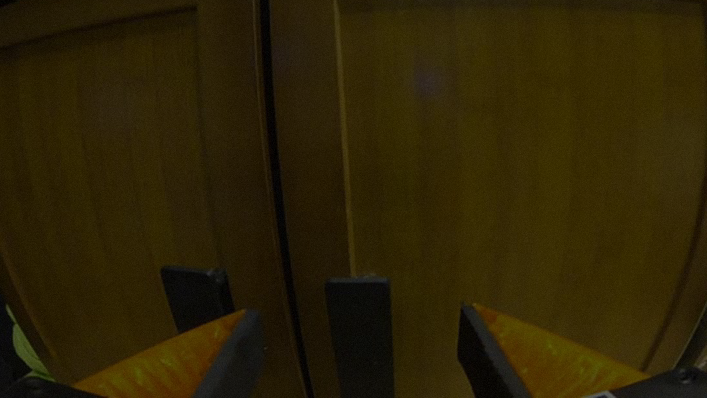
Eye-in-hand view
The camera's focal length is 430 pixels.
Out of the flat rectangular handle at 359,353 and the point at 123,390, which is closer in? the point at 123,390
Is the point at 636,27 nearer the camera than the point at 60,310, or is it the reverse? the point at 636,27
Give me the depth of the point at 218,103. 0.194 m
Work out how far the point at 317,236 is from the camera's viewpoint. 0.213 m
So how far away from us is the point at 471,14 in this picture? 0.167 m
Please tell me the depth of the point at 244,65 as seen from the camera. 0.186 m
